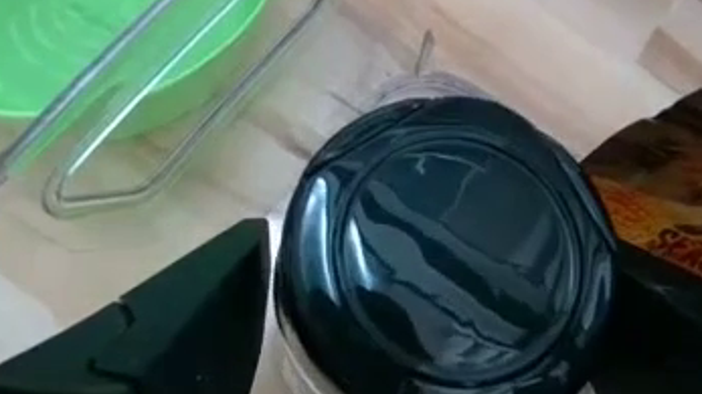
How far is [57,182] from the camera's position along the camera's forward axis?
0.630 feet

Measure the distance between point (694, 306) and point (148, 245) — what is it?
0.150 metres

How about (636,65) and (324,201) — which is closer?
(324,201)

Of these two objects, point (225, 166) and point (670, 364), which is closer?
point (670, 364)

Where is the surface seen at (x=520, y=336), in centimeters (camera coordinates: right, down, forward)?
(2.0, 1.6, 8.0)

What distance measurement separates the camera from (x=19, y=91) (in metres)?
0.197

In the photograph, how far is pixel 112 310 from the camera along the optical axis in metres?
0.074

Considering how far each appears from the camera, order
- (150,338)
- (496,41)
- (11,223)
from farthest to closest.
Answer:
1. (496,41)
2. (11,223)
3. (150,338)

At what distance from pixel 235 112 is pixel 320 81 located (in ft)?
0.095

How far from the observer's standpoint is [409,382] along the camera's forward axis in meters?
0.079

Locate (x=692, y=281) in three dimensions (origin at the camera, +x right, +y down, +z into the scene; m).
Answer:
(0.042, 0.010, 0.081)

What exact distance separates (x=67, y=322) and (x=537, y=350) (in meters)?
0.143

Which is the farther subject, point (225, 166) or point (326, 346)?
point (225, 166)

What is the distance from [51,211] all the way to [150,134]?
3.5 centimetres

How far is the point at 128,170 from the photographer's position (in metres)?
0.195

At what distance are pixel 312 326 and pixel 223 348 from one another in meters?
0.011

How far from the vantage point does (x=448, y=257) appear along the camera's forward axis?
8.2 cm

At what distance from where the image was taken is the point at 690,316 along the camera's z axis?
0.072 metres

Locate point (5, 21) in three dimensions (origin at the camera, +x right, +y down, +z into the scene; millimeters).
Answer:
(-109, -55, 202)

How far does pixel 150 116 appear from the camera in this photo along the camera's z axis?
6.93 inches

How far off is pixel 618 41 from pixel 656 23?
18mm

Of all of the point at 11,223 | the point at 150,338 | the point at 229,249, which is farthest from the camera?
the point at 11,223

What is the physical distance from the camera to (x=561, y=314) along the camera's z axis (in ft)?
0.263
